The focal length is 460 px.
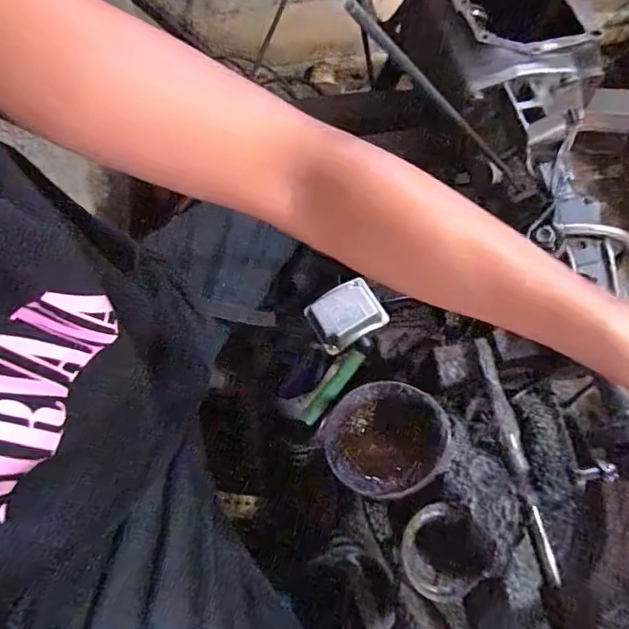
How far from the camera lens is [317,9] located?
4.708 feet

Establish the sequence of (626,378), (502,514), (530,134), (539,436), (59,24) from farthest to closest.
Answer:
(539,436), (530,134), (502,514), (626,378), (59,24)

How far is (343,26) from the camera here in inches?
56.59

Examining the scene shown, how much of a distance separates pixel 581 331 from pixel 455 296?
0.070 m

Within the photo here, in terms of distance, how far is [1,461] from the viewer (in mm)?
241

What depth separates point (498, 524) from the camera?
16.86 inches

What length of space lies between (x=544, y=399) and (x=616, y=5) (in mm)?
1797

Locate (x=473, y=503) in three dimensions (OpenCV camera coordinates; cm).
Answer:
(15.3, 18.0, 44.1)

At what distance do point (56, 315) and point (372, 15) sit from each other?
2.441ft

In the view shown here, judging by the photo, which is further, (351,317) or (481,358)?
(351,317)

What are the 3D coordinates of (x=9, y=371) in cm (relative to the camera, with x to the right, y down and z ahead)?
(-17.0, 3.2, 25.9)

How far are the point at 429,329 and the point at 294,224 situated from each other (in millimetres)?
346

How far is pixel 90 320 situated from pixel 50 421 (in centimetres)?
6.7

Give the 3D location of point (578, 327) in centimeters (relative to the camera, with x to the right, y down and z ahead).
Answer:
(14.5, 0.7, 25.0)

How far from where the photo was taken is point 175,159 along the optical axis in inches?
9.66

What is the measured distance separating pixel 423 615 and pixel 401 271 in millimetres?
709

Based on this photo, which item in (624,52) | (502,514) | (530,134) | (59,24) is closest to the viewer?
(59,24)

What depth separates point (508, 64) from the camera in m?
0.497

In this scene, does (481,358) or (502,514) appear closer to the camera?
(502,514)

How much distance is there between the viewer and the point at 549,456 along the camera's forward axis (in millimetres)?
552

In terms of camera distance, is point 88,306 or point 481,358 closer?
point 88,306

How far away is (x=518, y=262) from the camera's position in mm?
263

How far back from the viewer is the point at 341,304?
22.03 inches
